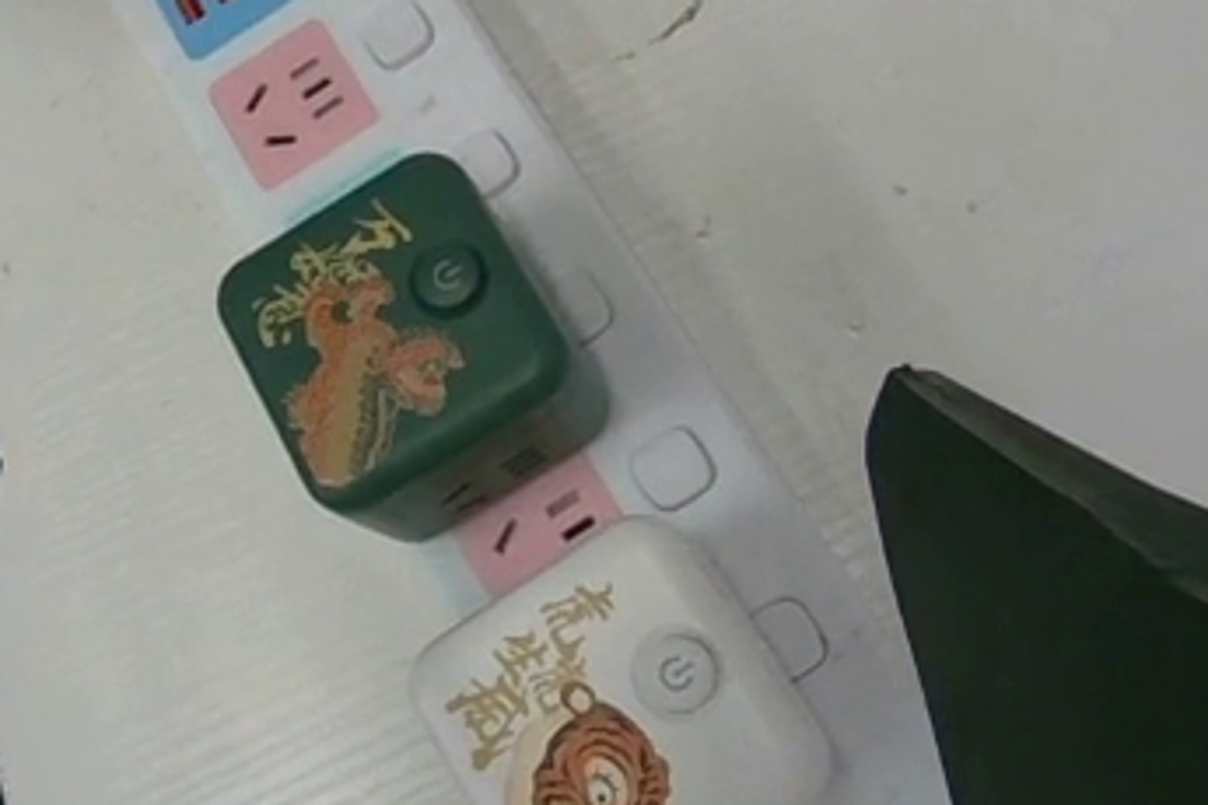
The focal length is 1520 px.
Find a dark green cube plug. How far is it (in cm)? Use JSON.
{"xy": [386, 316], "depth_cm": 28.7}
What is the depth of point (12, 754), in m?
0.37
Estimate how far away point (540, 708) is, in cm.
25.7
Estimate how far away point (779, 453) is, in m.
0.35
